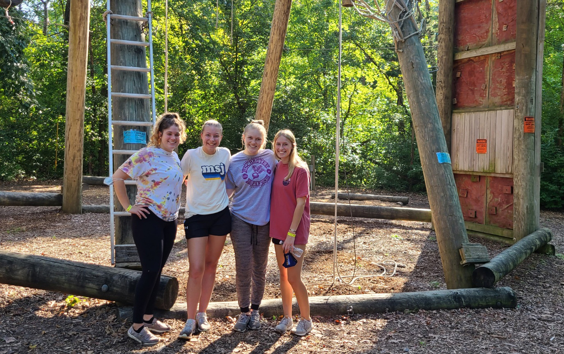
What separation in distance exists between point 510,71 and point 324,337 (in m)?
5.75

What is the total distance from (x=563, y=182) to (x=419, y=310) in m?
9.15

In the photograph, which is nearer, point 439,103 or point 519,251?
point 519,251

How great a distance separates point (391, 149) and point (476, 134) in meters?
8.93

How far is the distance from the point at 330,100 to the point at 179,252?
14731mm

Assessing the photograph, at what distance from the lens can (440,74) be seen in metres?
8.08

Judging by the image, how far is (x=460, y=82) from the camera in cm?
801

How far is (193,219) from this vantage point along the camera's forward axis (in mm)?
3482

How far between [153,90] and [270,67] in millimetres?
2842

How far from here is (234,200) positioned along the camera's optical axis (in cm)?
370

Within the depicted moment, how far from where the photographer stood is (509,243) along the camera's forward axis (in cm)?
708

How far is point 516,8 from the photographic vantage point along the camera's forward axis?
689cm

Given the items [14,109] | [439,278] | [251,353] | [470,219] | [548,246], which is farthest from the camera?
[14,109]

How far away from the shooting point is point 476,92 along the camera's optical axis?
7.73 m

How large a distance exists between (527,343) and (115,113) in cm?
436

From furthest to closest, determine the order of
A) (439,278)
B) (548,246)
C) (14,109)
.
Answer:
(14,109) → (548,246) → (439,278)

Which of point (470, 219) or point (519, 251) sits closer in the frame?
point (519, 251)

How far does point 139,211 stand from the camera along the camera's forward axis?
328cm

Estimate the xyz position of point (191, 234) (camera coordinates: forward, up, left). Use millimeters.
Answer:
(3480, -463, 724)

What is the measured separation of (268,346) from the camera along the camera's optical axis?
136 inches

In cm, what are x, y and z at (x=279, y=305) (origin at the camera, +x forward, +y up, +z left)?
(404, -118, 2)

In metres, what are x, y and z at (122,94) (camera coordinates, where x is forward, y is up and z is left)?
(4.44, 0.85, 1.62)

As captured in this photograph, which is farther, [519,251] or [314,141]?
[314,141]
